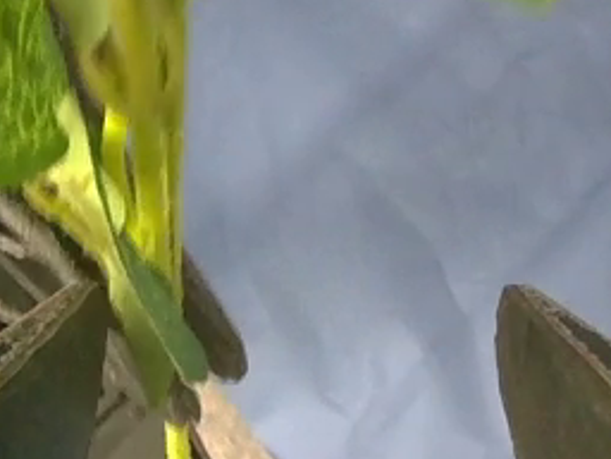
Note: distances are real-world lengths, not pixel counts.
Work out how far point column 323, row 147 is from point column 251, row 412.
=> 138 millimetres
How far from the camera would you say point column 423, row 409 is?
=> 422 millimetres
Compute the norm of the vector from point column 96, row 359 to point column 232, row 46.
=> 409 millimetres
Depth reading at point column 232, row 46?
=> 530 millimetres
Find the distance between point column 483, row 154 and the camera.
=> 434 millimetres
